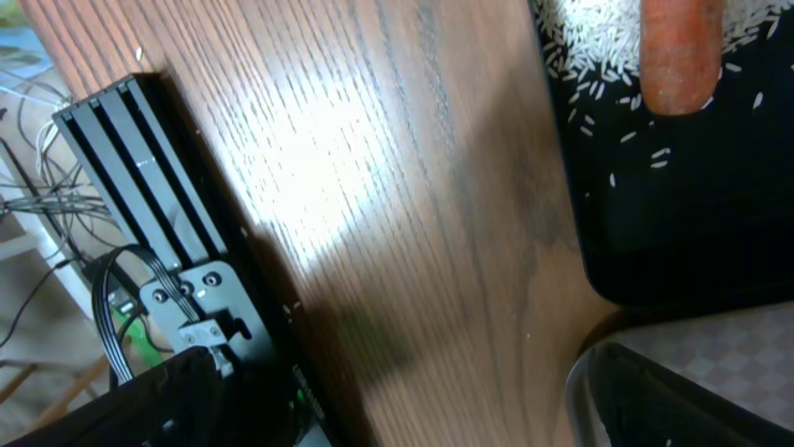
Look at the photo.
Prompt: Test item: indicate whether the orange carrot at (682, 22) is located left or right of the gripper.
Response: I'm going with right.

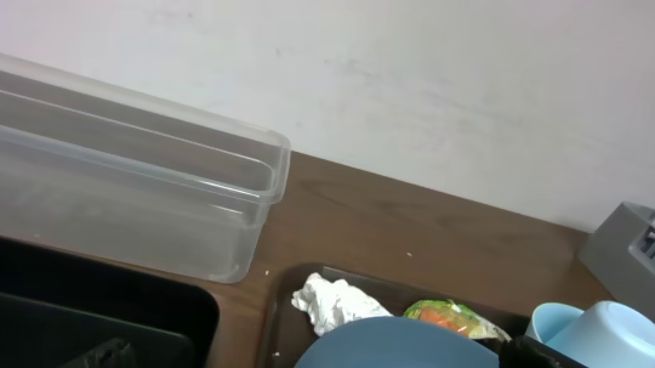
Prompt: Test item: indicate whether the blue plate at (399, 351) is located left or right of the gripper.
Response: I'm going with right.

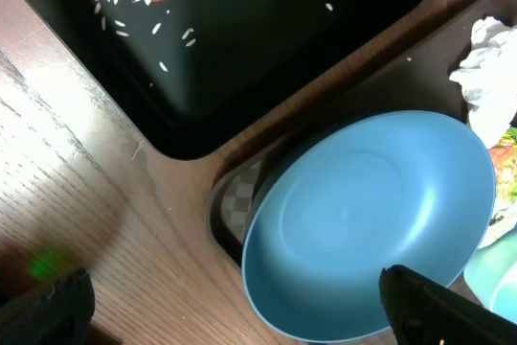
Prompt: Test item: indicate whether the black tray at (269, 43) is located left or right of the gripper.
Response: I'm going with right.

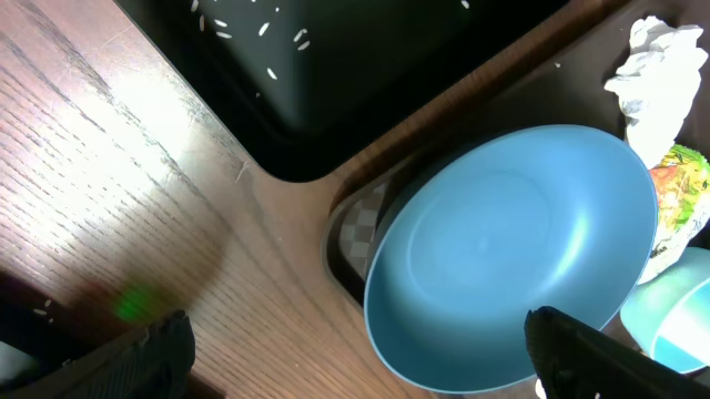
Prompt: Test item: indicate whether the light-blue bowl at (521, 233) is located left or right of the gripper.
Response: I'm going with right.

